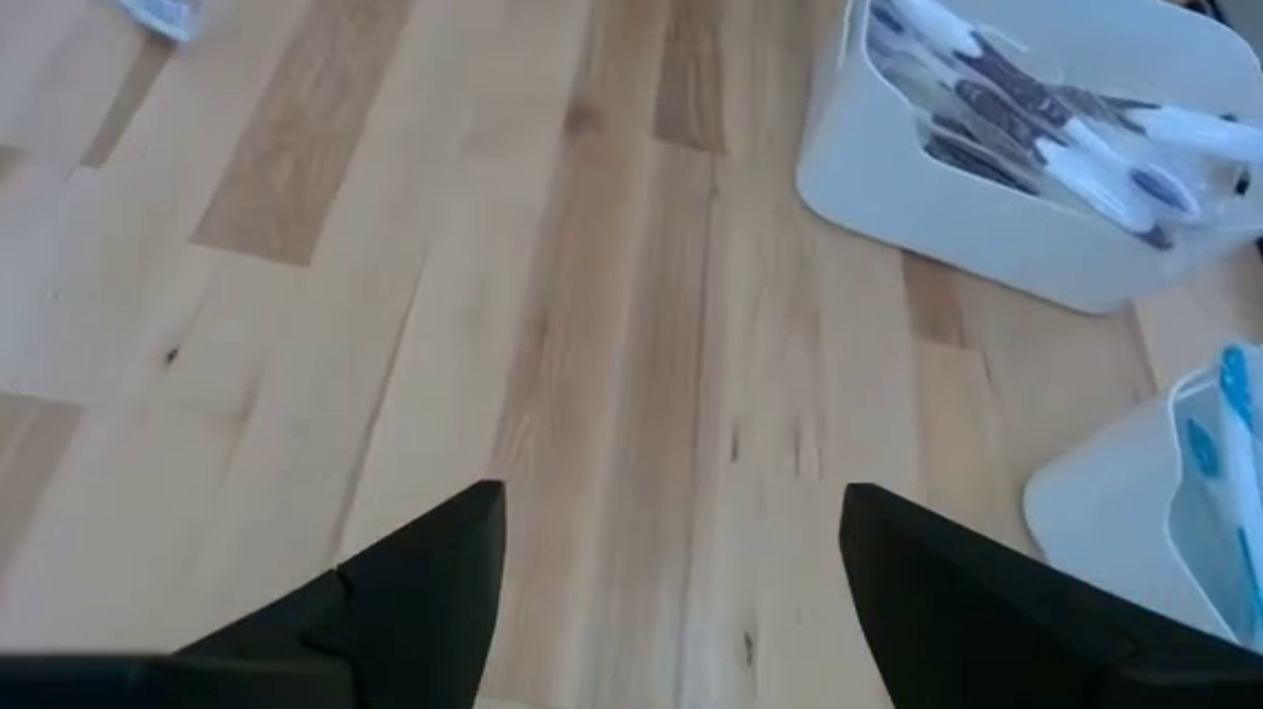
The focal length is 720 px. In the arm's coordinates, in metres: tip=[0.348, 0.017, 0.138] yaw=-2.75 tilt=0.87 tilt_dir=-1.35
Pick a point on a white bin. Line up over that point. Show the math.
White bin: at (1126, 528)
Where the gripper would land: (547, 657)
Error right in the picture ≈ 0.214 m
Error up in the picture ≈ 0.046 m
Picture right, in the arm's axes = (cos(yaw), sin(yaw)) = (cos(-2.75), sin(-2.75)) = (-0.924, -0.382)
Picture up, in the arm's axes = (-sin(yaw), cos(yaw)) = (0.382, -0.924)
Move = error right · picture right + error up · picture up = 0.214 · (-0.924, -0.382) + 0.046 · (0.382, -0.924) = (-0.180, -0.124) m
New position = tip + move = (0.348, 0.017) + (-0.180, -0.124) = (0.168, -0.107) m
Length of the move = √((-0.180)² + (-0.124)²) = 0.219 m
Lined up before the move (within 0.02 m)? 0.219 ≥ 0.02, so no
